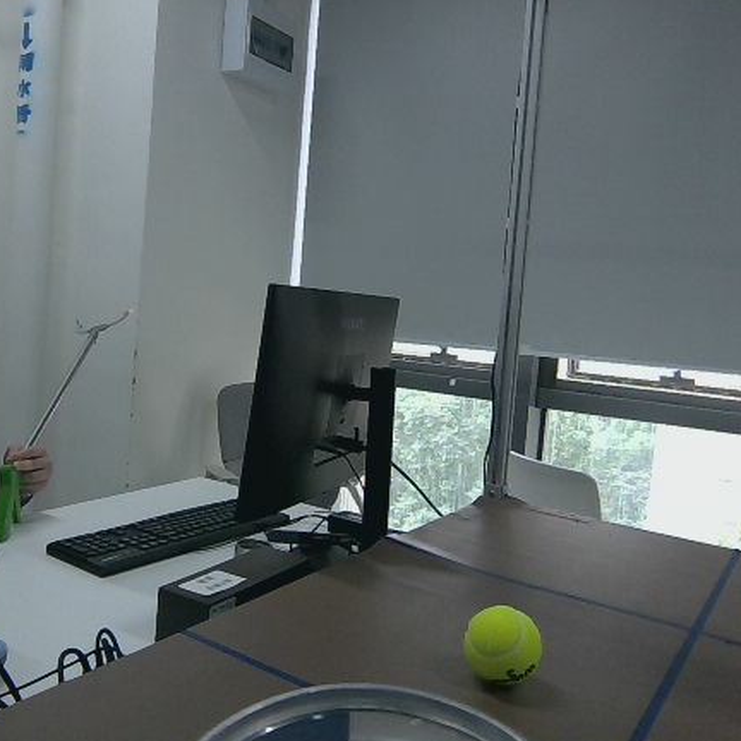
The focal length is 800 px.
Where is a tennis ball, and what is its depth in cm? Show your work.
Pixel: (503, 645)
Endpoints: (463, 645), (541, 645)
Size in pixels = 541 - 463 = 78 px
Physical size ≈ 6.8 cm
Depth = focal length · physical size / size in pixels = 800 · 6.8 / 78 = 69.7 cm
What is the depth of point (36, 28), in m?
2.472
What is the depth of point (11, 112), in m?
2.639
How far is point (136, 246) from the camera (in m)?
2.397
